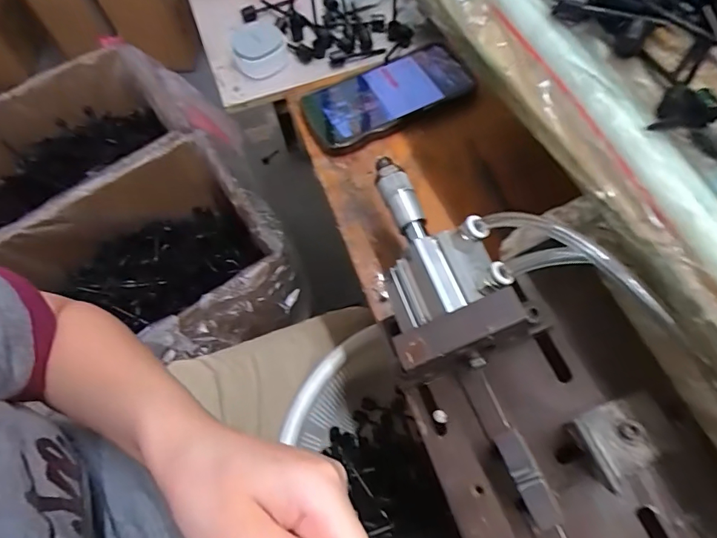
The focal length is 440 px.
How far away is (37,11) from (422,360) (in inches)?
63.57

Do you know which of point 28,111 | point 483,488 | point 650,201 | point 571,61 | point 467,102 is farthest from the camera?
point 28,111

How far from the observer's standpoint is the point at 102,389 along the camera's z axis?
0.258 meters

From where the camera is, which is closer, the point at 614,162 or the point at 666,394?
the point at 614,162

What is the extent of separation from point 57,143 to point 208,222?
37.5 centimetres

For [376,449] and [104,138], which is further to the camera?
[104,138]

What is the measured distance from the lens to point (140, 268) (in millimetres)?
803

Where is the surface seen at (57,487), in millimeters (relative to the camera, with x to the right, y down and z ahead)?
(-170, 123, 249)

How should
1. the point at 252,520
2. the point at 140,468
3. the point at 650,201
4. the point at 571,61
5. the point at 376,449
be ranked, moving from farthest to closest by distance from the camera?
the point at 376,449
the point at 140,468
the point at 571,61
the point at 650,201
the point at 252,520

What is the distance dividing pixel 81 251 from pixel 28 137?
1.161 ft

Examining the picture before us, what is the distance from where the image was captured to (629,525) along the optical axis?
24.0 cm

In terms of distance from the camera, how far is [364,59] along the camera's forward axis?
1.538 ft

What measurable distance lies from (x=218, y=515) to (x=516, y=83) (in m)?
0.271

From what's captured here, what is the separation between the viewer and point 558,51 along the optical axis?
0.823 feet

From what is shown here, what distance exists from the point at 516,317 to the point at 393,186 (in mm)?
130

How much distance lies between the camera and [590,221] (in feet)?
1.016

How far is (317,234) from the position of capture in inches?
45.35

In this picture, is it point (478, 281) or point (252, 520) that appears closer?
point (252, 520)

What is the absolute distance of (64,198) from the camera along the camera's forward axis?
74.4 cm

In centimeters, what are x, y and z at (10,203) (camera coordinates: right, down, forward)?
(-74.7, -14.1, 94.7)

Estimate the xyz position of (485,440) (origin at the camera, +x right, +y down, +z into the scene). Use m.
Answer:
(0.081, 0.109, 0.280)

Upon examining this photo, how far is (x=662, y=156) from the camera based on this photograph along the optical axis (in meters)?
0.210

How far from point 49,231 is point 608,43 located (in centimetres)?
83.9
